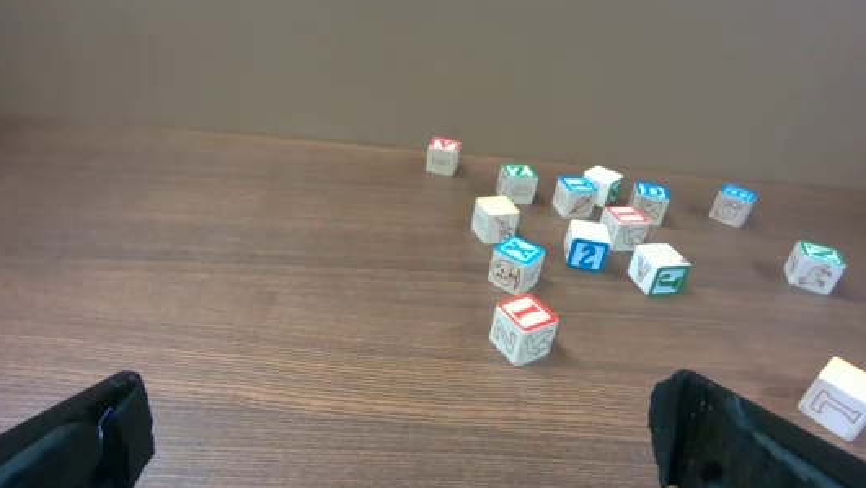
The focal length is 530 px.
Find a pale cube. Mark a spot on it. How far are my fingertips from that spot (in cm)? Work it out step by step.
Where the fingertips would meet: at (404, 400), depth ≈ 9.5 cm
Pale cube: at (845, 397), depth ≈ 30.7 cm
Ahead = object depth − fingertip depth = 30.7 − 9.5 = 21.2 cm
Right of the fingertips ≈ 25.6 cm
Down from the fingertips ≈ 7.4 cm
Straight-line distance = √(ahead² + right² + down²) = √(21.2² + 25.6² + 7.4²) = 34.1 cm
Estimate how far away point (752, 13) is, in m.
0.549
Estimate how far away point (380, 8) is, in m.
0.552
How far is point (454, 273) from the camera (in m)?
0.422
